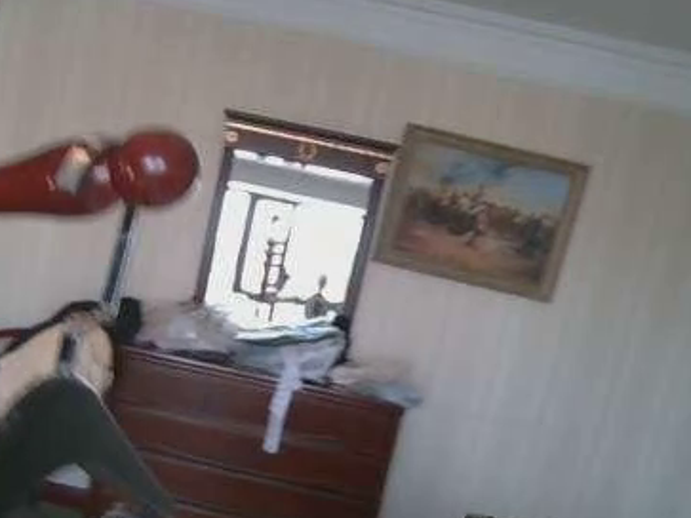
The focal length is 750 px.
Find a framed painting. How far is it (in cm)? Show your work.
Location: (478, 214)
Edges: (390, 191), (570, 234)
Size in the image = sqrt((570 - 390)^2 + (234 - 191)^2) = 185 px
Physical size ≈ 81.5 cm
Depth = focal length * physical size / size in the image = 750 * 81.5 / 185 = 330.4 cm
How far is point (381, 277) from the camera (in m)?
3.37
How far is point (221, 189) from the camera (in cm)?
328.4
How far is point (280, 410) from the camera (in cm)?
290.8
